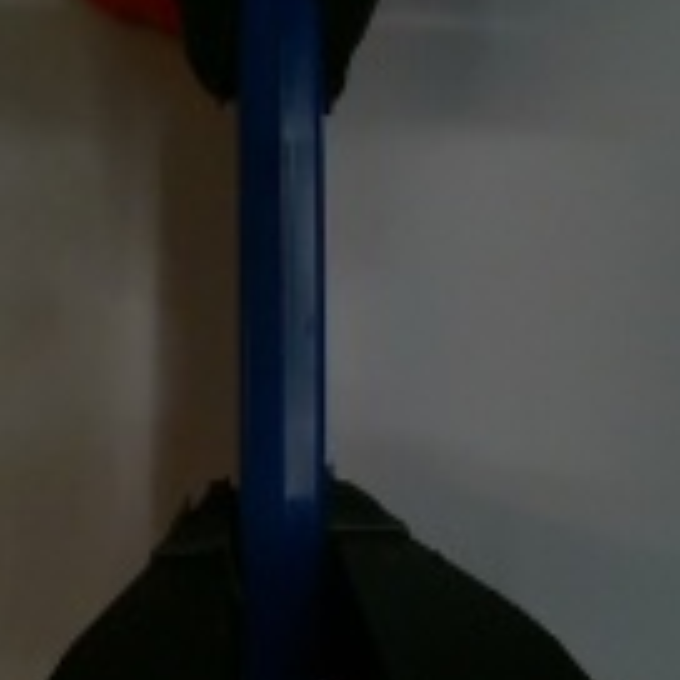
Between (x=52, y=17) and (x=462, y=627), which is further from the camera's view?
(x=52, y=17)

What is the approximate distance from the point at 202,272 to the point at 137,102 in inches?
1.27

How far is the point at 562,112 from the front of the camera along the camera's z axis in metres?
0.18

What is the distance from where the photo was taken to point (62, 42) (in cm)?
17.2

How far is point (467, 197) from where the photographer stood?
173 millimetres

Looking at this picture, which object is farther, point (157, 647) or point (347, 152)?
point (347, 152)

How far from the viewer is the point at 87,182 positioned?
0.17 meters

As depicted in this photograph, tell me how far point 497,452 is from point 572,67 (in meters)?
0.06

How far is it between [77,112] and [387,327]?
0.249ft

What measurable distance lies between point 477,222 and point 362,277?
0.03 metres

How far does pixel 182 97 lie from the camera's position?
0.566ft

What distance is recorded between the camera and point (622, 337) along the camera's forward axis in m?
0.17

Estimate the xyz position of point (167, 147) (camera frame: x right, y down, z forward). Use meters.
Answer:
(-0.038, -0.031, 0.170)

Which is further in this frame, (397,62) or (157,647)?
(397,62)

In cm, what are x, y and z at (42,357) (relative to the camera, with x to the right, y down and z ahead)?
(-6.3, 0.3, 16.1)

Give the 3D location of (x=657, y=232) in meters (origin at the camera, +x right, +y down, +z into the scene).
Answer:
(0.065, -0.016, 0.174)

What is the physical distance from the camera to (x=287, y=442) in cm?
11.2

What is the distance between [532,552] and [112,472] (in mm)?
86

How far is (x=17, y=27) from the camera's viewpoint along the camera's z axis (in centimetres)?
17.2

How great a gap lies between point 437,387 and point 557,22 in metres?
0.07

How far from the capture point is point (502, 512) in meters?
0.16
